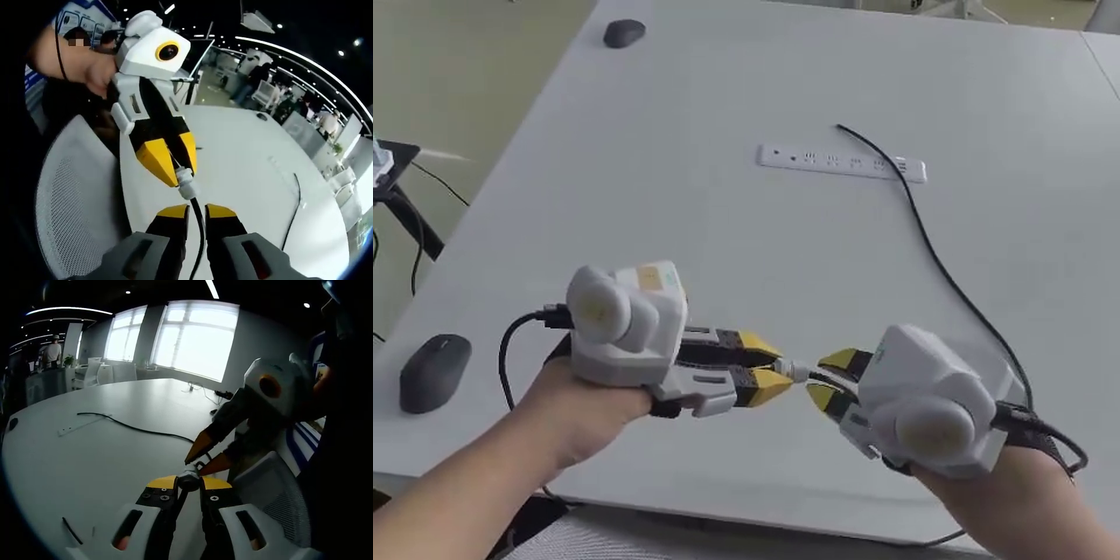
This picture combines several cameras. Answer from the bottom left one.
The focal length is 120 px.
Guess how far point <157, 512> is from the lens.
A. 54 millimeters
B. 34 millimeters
A
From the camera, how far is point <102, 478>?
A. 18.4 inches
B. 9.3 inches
B
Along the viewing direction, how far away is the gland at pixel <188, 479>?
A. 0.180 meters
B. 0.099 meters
B
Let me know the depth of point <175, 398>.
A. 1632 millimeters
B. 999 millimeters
B
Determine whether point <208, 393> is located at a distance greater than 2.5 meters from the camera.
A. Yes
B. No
B
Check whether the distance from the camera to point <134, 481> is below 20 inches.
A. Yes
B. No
A
